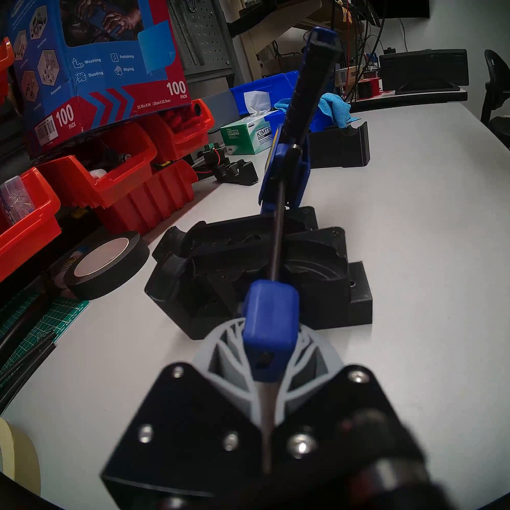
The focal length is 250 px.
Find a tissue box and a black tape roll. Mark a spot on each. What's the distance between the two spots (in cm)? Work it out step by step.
Tissue box: at (248, 135), depth ~ 57.6 cm
Black tape roll: at (109, 264), depth ~ 27.1 cm
Gap in the image plane ~ 32.6 cm
Depth gap = 57.6 - 27.1 = 30.5 cm
Distance = sqrt(gap in the image plane**2 + depth gap**2) = sqrt(32.6**2 + 30.5**2) = 44.6 cm
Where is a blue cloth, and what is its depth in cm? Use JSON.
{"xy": [330, 103], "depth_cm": 56.3}
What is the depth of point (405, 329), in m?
0.14
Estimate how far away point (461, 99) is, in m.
0.70
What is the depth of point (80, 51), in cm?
18.8
